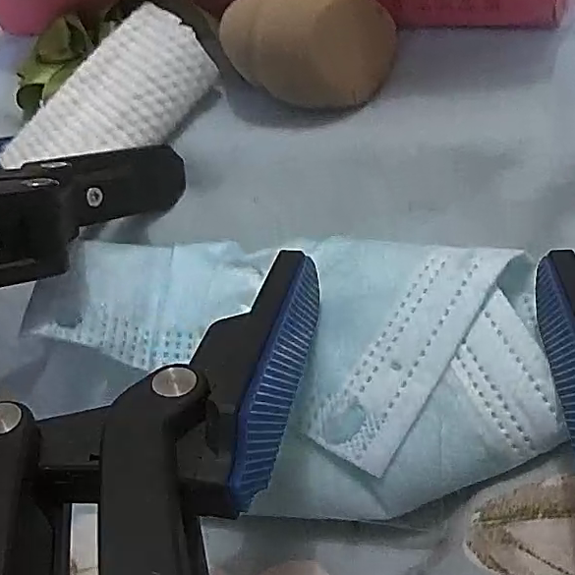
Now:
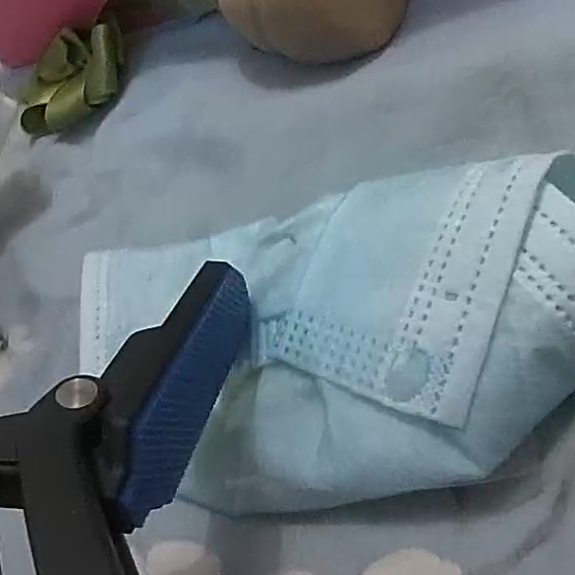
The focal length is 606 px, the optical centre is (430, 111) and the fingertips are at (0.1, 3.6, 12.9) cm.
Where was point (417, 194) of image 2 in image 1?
[381, 265]
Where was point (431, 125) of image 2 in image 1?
[394, 191]
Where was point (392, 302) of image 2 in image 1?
[344, 359]
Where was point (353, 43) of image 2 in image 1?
[334, 97]
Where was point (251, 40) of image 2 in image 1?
[241, 72]
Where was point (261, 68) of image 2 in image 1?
[246, 100]
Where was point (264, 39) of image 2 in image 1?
[254, 75]
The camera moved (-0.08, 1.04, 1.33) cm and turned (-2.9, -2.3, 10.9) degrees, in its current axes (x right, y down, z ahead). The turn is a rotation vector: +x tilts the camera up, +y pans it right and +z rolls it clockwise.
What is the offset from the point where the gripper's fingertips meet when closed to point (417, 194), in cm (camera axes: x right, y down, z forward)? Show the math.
Same point in image 1: (381, 265)
Lens distortion: too large to triangulate
Depth ≈ 11.1 cm
Right of the camera = (x - centre x) · depth / focal length = (417 - 430) · 11.1 / 606 = -0.2 cm
Down from the camera = (y - centre y) · depth / focal length = (194 - 111) · 11.1 / 606 = 1.5 cm
Offset = (right, down, depth) - fingertips = (-0.2, 1.5, 11.1) - (0.1, 3.6, 12.9) = (-0.3, -2.1, -1.8) cm
Between the fingers? no
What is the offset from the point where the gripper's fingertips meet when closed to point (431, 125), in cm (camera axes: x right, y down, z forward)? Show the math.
Same point in image 1: (394, 191)
Lens distortion: small
Without the rotation = (394, 191) rotated by (2.9, 2.3, -10.9) degrees = (431, 163)
Shift in y = 163 - 125 = 38 px
Pixels from centre = 163 - 111 = 52 px
Depth = (focal length · move down - pixels from centre · move ahead) / shift = (606 · 1.04 - 52 · 1.33) / 38 = (630.24 - 69.16) / 38 = 561.08 / 38 = 14.8 cm
Right of the camera = (x - centre x) · depth / focal length = (431 - 430) · 14.8 / 606 = 0.0 cm
Down from the camera = (y - centre y) · depth / focal length = (125 - 111) · 14.8 / 606 = 0.3 cm
Offset = (right, down, depth) - fingertips = (0.0, 0.3, 14.8) - (0.1, 3.6, 12.9) = (-0.1, -3.3, 1.9) cm
Between the fingers? no
